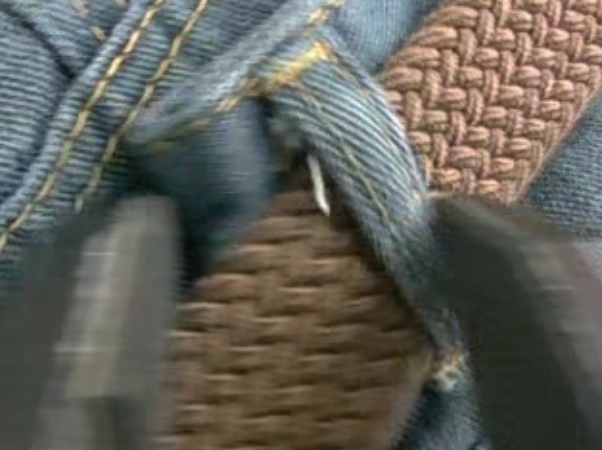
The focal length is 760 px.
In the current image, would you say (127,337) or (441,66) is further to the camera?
(441,66)

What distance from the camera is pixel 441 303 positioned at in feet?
0.31

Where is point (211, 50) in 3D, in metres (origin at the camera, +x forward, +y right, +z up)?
(0.100, -0.012, 0.024)

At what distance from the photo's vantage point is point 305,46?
94 millimetres

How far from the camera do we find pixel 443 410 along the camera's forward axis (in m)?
0.10

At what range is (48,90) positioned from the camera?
94mm

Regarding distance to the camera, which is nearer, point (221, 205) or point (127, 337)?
point (127, 337)

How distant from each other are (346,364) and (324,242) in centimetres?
1.5

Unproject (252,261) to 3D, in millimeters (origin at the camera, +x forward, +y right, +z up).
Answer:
(91, -6, -4)

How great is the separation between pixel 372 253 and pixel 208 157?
0.077 ft

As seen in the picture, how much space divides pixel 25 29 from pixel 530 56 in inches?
2.71

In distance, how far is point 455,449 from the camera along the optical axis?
0.10 meters

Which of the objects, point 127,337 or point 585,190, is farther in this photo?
point 585,190

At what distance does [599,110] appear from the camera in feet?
0.42

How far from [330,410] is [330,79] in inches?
1.58

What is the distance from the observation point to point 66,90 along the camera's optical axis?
0.10m

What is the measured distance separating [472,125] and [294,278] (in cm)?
3.4

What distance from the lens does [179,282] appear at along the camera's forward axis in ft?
0.30

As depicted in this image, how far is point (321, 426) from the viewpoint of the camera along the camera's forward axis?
3.57 inches

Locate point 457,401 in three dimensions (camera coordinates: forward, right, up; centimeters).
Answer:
(9.9, 2.0, -2.2)

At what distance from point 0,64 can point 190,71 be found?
2.4cm
